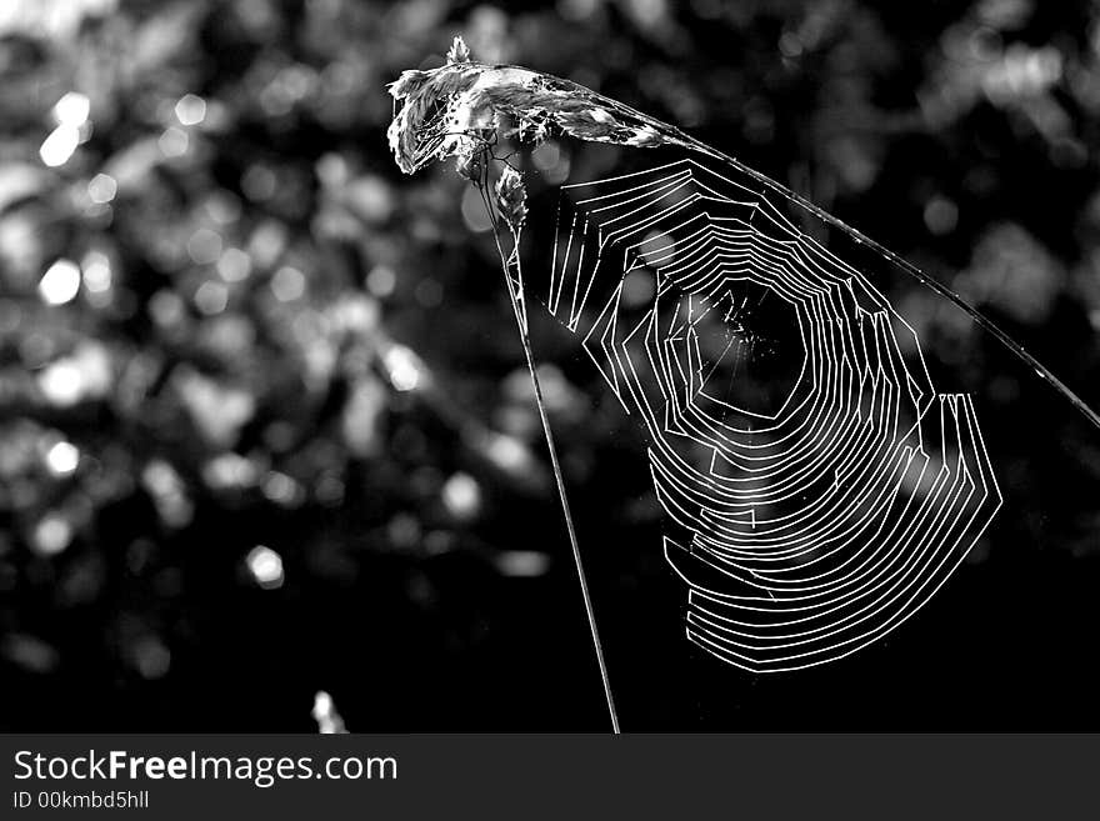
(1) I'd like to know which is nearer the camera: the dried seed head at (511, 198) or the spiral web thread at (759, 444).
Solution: The dried seed head
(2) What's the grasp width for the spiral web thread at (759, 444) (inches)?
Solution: Around 2.9 in
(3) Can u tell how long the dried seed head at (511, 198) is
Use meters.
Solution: Around 0.011 m
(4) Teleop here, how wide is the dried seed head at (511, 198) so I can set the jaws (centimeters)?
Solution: Around 0.5 cm
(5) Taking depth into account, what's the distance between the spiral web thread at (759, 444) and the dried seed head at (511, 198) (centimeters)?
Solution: Around 17.4 cm
